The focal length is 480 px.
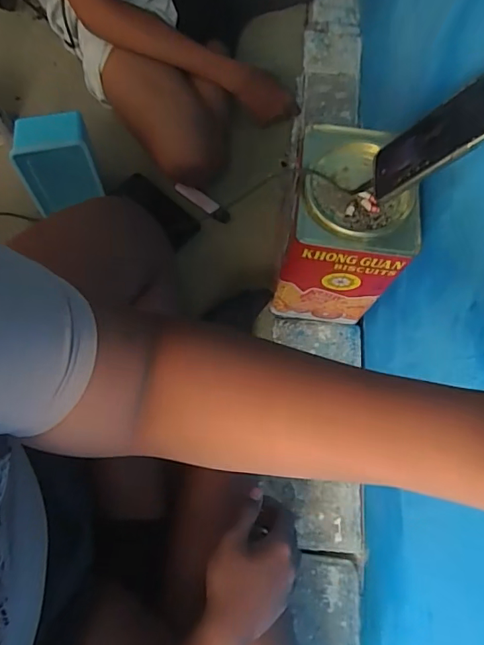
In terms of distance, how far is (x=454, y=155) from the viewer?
45.9 cm

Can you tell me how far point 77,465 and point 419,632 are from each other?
1.236 ft

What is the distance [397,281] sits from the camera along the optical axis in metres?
0.642

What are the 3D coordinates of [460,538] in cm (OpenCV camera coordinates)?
(19.4, 19.2, 44.0)

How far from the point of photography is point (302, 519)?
0.657 meters

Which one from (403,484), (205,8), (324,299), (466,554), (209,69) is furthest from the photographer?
(205,8)

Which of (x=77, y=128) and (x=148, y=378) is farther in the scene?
(x=77, y=128)

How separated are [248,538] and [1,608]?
0.778ft

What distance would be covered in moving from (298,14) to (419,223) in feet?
2.274

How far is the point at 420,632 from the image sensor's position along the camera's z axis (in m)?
0.475

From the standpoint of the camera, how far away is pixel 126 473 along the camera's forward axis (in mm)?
609

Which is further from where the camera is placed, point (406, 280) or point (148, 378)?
point (406, 280)

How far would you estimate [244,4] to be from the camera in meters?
0.906

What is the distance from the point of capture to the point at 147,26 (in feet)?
2.477

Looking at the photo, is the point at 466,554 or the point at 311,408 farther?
the point at 466,554

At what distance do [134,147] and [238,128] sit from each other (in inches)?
7.36

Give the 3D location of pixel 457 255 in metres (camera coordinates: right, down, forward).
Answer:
(0.217, -0.068, 0.493)

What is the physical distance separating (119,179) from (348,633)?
0.768m

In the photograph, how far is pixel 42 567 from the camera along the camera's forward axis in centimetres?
42.2

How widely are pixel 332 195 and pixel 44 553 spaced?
48.3 cm

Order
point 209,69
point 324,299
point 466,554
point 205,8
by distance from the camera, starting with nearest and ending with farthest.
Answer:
point 466,554 → point 324,299 → point 209,69 → point 205,8

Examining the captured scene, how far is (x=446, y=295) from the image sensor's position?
508mm

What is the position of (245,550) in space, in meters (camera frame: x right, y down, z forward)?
(0.003, 0.220, 0.466)
